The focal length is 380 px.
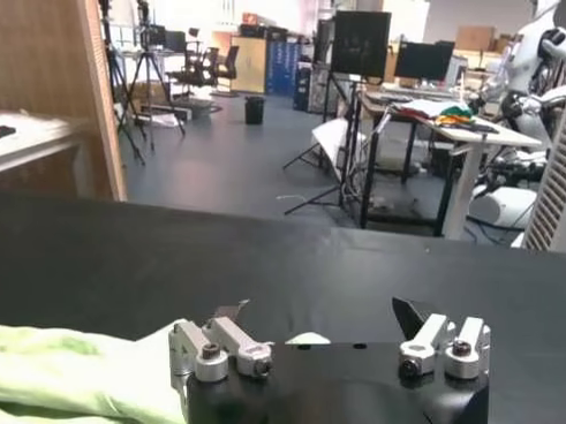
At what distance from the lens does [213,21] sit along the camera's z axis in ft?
20.71

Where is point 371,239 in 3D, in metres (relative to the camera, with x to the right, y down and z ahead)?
(0.138, 0.042, 0.581)

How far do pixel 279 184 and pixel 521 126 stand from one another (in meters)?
1.74

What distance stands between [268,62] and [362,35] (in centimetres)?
509.3

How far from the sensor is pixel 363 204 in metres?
2.30

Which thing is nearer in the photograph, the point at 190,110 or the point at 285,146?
the point at 285,146

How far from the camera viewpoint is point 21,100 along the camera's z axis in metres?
1.40

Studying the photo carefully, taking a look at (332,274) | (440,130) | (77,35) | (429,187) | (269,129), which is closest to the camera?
(332,274)

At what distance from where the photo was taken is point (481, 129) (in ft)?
4.77

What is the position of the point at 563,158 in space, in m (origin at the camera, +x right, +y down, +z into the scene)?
(0.861, -0.165, 1.107)

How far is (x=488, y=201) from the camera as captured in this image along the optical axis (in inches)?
97.66

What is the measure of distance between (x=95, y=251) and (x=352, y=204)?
224.6cm

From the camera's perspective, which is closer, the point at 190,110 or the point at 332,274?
the point at 332,274

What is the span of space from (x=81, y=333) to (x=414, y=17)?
6628 millimetres

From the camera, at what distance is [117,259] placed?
492 mm

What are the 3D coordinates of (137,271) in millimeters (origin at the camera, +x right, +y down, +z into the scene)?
(-176, 72, 471)

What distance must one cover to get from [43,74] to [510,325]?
5.109 feet

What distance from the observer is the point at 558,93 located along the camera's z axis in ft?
6.85

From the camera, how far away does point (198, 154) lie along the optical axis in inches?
145.73

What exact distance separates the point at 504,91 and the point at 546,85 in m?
0.25

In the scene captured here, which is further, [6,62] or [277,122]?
[277,122]

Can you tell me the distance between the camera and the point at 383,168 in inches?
135.44

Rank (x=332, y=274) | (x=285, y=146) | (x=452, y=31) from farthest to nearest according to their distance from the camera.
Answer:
1. (x=452, y=31)
2. (x=285, y=146)
3. (x=332, y=274)
